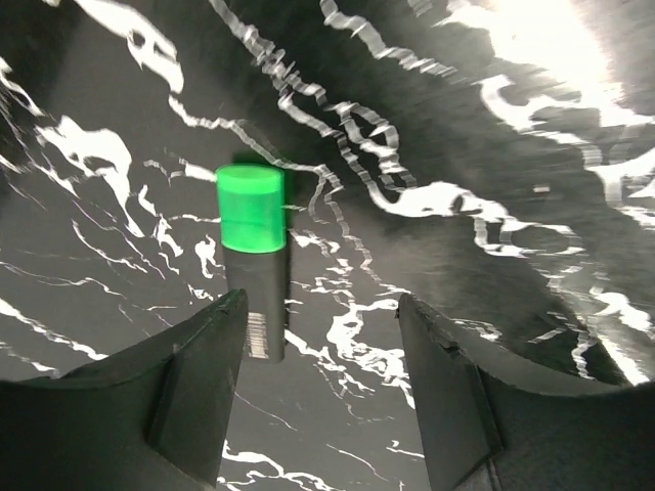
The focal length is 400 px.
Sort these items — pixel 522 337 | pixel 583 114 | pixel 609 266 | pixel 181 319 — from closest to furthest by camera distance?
pixel 583 114, pixel 609 266, pixel 522 337, pixel 181 319

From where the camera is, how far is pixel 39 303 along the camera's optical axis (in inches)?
8.65

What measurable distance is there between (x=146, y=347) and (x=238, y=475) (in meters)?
0.25

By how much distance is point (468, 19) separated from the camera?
128 millimetres

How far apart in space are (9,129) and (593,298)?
0.26m

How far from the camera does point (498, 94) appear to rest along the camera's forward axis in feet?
0.45

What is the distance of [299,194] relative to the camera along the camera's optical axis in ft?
0.55

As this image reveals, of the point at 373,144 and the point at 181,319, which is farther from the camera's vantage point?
the point at 181,319

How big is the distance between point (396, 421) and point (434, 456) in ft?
0.46

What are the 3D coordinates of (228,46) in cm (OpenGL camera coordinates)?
(-3.6, 7.2, -14.1)

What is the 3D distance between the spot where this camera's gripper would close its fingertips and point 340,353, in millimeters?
74

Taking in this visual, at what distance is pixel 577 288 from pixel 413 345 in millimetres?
95

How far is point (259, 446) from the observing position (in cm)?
26.8

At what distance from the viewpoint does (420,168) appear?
0.16 metres

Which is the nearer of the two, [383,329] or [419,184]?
[419,184]

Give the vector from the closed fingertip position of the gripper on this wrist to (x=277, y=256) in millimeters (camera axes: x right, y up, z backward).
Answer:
(-20, 16, -21)

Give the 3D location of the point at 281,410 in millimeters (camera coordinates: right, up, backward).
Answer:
(-29, -99, -245)

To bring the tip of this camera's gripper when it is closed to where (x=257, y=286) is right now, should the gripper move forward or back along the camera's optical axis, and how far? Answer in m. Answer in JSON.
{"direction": "forward", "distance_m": 0.028}

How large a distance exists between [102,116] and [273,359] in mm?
135

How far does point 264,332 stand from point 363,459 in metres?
0.13

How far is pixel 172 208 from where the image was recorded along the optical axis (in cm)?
17.8

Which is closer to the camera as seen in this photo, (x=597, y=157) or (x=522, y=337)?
(x=597, y=157)

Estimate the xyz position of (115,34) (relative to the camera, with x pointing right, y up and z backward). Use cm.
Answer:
(-7.7, 7.8, -14.3)

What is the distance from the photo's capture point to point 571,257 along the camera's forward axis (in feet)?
0.55

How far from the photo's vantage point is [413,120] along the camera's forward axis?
0.15m

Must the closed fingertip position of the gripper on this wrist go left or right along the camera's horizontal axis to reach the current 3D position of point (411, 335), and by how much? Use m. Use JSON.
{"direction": "right", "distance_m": 0.030}

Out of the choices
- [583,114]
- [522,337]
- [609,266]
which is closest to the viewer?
[583,114]
